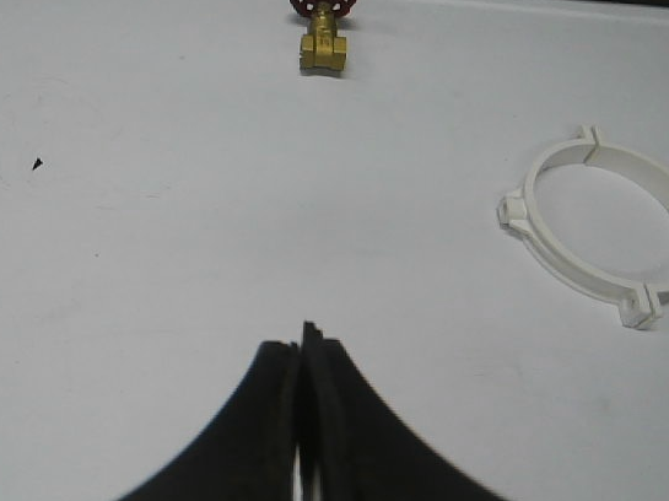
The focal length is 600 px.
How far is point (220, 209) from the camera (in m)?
0.385
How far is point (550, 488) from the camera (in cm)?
30.9
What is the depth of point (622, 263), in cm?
39.3
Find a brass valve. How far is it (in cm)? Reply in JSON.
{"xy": [323, 48], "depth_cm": 45.0}
